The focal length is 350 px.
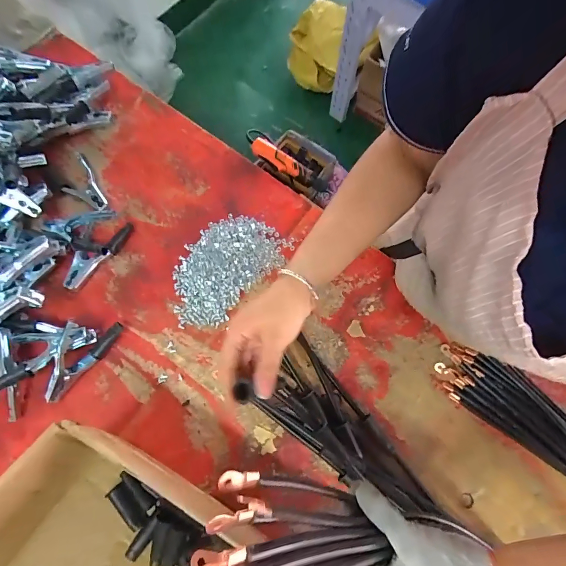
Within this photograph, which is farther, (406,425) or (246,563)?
(406,425)

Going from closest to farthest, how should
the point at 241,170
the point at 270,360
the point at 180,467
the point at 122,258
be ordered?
the point at 270,360 → the point at 180,467 → the point at 122,258 → the point at 241,170

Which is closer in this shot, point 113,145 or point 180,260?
point 180,260

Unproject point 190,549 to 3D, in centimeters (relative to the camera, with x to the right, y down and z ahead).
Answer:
(-11.6, 33.6, 43.3)

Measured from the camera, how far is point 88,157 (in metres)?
0.684

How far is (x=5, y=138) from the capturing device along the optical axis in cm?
56.5

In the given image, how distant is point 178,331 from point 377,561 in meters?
0.409

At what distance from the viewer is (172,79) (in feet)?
5.707

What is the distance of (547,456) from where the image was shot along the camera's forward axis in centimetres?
49.5

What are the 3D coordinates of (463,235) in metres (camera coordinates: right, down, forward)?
(0.141, -0.037, 0.279)

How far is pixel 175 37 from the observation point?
1887 millimetres

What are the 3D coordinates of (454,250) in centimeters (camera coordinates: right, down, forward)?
(14.5, -2.7, 30.0)

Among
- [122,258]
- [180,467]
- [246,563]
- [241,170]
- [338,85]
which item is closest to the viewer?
[246,563]

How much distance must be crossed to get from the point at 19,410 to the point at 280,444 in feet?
1.315

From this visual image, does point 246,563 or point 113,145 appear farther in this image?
point 113,145

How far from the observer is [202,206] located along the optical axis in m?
0.659

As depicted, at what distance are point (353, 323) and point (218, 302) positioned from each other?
0.227 m

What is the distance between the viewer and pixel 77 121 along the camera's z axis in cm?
68.3

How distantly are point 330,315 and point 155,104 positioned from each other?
22.38 inches

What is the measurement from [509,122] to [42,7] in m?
2.026

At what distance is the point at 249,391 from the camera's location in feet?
1.070

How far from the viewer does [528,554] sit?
0.967 feet

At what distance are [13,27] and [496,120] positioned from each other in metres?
0.991
